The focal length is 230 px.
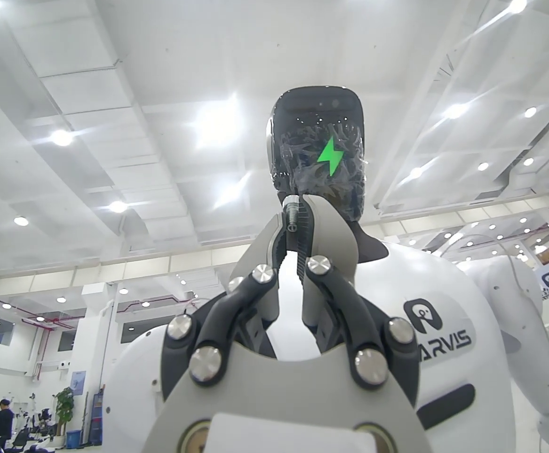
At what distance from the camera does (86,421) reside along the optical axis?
4207mm

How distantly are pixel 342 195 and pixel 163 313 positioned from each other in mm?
7190

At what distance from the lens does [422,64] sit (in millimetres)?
2941

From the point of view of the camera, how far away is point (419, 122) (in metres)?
3.609

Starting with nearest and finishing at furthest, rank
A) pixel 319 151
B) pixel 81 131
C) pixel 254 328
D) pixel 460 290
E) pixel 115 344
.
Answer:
pixel 254 328 → pixel 460 290 → pixel 319 151 → pixel 81 131 → pixel 115 344

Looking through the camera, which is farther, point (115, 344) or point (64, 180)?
point (115, 344)

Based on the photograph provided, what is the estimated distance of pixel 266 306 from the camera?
0.088m

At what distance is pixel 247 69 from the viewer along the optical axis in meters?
3.129

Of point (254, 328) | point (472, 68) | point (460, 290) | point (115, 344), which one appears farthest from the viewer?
point (115, 344)

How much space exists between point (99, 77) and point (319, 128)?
14.138 feet

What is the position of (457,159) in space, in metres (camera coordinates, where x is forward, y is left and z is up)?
(4.335, -3.823, 1.379)

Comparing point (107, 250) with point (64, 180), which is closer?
point (64, 180)

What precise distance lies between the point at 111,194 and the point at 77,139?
3.721ft

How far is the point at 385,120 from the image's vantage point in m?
3.652

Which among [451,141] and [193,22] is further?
[451,141]

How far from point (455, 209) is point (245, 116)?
555.5cm

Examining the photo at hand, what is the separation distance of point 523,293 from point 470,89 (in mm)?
4631

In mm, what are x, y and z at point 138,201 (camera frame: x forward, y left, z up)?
(4585, 2733, 524)

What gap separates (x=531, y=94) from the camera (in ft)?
10.466

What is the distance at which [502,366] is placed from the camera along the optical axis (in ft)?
0.685

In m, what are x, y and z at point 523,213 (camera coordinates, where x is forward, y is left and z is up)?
(4.987, -6.138, 0.289)

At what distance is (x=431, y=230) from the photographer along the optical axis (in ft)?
17.284

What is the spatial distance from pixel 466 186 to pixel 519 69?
2.570 meters
